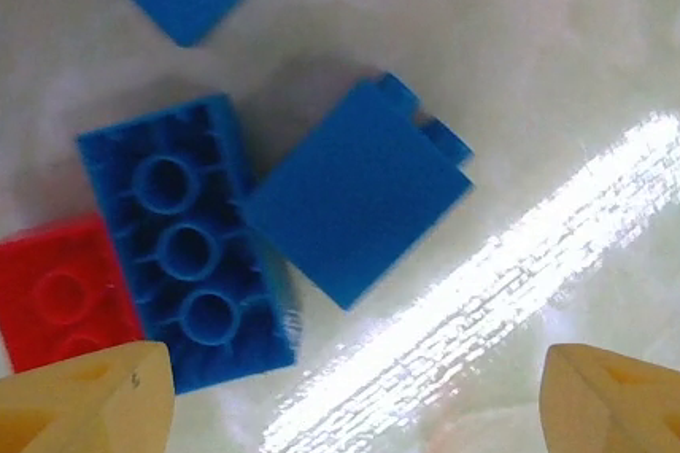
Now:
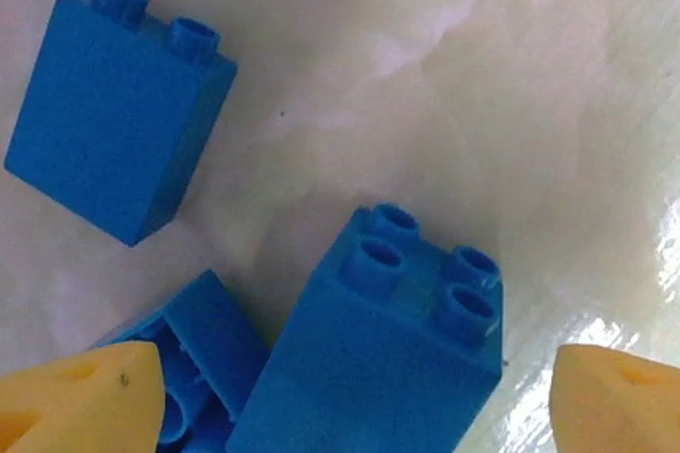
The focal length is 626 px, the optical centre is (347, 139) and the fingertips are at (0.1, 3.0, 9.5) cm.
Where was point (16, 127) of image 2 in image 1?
out of view
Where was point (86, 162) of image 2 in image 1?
out of view
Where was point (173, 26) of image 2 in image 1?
out of view
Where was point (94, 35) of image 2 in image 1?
out of view
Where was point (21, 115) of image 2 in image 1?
out of view
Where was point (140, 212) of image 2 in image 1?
[202, 21]
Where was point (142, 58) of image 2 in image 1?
out of view
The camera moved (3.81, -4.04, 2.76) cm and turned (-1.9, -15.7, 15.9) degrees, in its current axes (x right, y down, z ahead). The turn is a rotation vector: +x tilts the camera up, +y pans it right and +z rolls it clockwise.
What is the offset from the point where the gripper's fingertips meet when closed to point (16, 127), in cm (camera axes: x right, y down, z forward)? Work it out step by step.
Same point in image 1: out of view, so can't triangulate
Estimated depth ≈ 12.1 cm
Right of the camera = (x - centre x) × depth / focal length = (16 - 347) × 12.1 / 626 = -6.4 cm
Down from the camera = (y - centre y) × depth / focal length = (127 - 139) × 12.1 / 626 = -0.2 cm
Offset = (right, down, depth) - fingertips = (-6.4, -0.2, 12.1) - (0.1, 3.0, 9.5) = (-6.5, -3.2, 2.6) cm
If I closed now, would that point be between the fingertips? no
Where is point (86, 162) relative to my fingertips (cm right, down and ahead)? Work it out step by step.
Same point in image 1: out of view, so can't triangulate
Estimated depth ≈ 11.9 cm
Right of the camera = (x - centre x) × depth / focal length = (86 - 347) × 11.9 / 626 = -5.0 cm
Down from the camera = (y - centre y) × depth / focal length = (162 - 139) × 11.9 / 626 = 0.4 cm
Offset = (right, down, depth) - fingertips = (-5.0, 0.4, 11.9) - (0.1, 3.0, 9.5) = (-5.1, -2.6, 2.4) cm
If I closed now, would that point be between the fingertips? no
